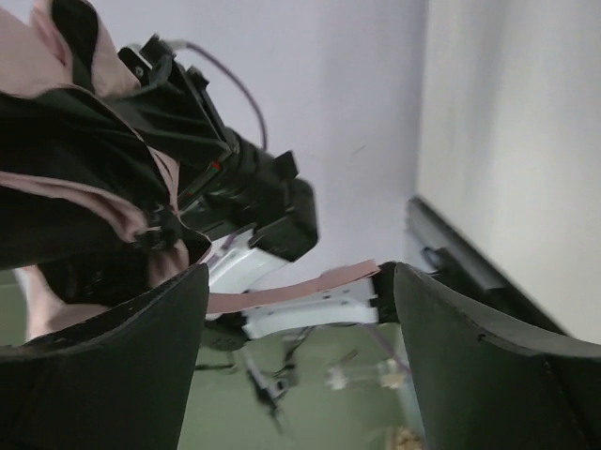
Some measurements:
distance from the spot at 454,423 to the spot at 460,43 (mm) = 600
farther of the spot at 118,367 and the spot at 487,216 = spot at 487,216
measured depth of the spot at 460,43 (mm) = 548
